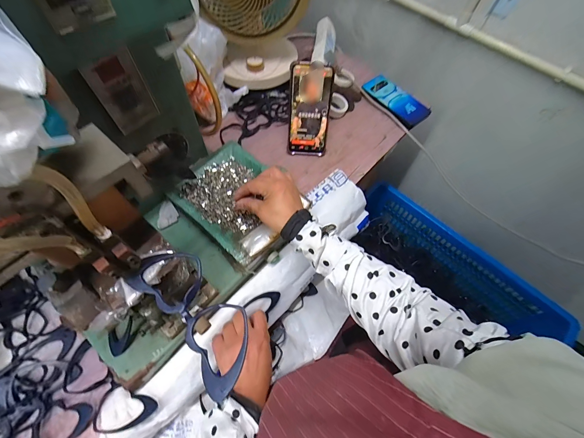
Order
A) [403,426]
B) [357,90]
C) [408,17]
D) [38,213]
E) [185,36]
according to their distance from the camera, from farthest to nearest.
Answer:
[408,17]
[357,90]
[185,36]
[403,426]
[38,213]

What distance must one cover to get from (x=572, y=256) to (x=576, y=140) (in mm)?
392

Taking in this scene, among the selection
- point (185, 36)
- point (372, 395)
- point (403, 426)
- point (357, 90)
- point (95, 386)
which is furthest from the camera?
point (357, 90)

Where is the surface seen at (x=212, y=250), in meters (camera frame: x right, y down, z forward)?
(-0.125, 0.050, 0.438)

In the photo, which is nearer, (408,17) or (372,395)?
(372,395)

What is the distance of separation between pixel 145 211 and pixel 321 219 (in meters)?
0.306

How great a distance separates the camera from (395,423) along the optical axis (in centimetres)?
21.8

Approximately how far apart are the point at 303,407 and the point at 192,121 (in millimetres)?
398

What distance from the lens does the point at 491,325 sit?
0.278 metres

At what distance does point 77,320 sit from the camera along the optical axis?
0.261 metres

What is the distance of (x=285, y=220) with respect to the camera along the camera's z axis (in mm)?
381

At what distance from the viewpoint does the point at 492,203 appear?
3.187ft

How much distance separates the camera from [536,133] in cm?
72.8

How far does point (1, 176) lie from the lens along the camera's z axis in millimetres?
124

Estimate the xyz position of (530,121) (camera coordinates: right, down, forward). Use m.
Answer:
(0.615, -0.251, 0.716)

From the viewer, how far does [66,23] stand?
7.66 inches

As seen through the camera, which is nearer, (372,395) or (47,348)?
(372,395)

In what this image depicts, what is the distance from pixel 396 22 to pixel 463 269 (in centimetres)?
80.7

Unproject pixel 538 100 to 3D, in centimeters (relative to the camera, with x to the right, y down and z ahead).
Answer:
(58.8, -28.3, 66.4)

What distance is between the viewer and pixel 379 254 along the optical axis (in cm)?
102.1

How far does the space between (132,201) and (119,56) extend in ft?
0.491

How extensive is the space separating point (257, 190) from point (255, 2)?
36.3 centimetres

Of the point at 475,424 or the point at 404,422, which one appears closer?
the point at 475,424
